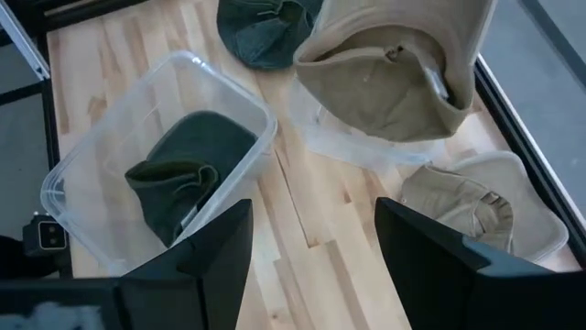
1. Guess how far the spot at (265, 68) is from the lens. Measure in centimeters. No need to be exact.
That's 53 centimeters.
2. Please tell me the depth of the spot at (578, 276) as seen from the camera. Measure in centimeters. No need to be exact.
Estimated at 4 centimeters.
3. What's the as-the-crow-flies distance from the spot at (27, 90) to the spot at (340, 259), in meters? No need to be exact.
~0.66 meters
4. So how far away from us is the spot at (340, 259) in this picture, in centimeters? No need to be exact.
45 centimeters or so.
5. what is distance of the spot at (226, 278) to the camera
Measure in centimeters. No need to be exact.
I'd estimate 7 centimeters.
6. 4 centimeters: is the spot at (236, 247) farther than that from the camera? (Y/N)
Y
